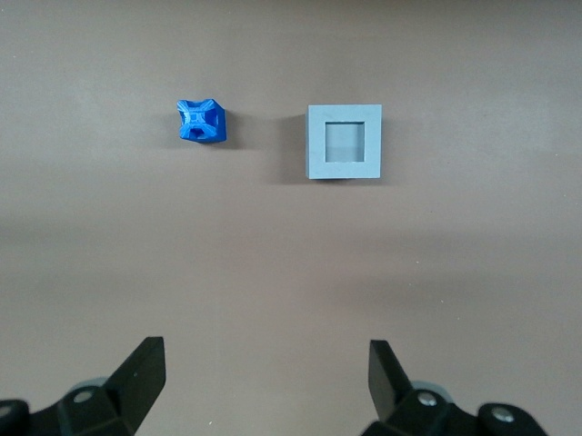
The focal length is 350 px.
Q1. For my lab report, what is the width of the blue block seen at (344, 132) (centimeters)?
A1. Best guess: 9 cm.

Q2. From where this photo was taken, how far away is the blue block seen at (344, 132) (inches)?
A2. Its depth is about 17 in.

